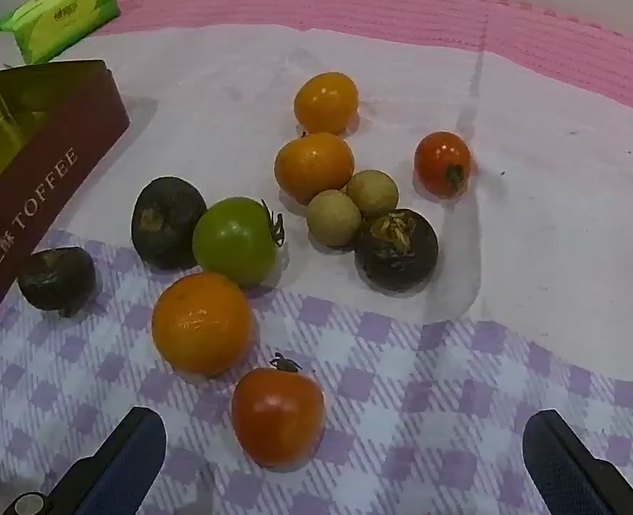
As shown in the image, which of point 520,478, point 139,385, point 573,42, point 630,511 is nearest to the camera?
point 630,511

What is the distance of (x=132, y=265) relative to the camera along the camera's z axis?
206 millimetres

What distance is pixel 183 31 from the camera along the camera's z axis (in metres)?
0.41

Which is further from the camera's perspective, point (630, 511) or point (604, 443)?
point (604, 443)

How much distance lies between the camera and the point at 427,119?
0.28 m

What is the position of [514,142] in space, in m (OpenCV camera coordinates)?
(0.133, -0.080, 0.268)

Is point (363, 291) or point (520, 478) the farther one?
point (363, 291)

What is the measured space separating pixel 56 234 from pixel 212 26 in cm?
29.9

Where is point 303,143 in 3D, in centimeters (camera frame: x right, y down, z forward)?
(-0.7, -5.7, 21.4)

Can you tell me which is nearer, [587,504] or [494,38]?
[587,504]

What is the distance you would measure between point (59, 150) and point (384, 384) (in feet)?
0.72

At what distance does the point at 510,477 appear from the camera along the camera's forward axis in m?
0.14

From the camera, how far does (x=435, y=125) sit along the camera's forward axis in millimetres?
278

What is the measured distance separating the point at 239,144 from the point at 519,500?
245 mm

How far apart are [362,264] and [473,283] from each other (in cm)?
5.4

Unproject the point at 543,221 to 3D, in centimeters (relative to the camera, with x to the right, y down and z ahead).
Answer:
(12.6, -2.2, 22.0)

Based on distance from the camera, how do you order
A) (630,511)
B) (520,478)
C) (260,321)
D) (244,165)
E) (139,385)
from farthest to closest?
(244,165), (260,321), (139,385), (520,478), (630,511)

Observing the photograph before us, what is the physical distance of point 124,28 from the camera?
0.43 meters

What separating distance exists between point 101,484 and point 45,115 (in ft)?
1.12

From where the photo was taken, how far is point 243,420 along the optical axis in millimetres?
139

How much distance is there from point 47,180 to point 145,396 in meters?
0.15

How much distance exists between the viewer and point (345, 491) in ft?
0.46

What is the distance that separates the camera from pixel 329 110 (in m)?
0.24
